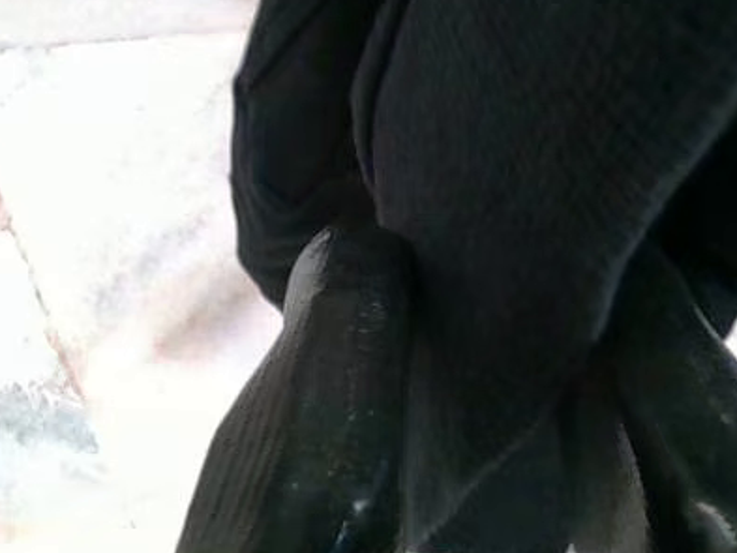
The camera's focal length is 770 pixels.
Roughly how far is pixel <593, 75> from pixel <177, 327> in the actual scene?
74.8 cm
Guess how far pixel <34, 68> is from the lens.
85.6 cm
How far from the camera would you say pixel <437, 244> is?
8.2 cm
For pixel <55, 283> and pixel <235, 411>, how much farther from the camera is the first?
70.8 cm
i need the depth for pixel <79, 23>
88.4 cm
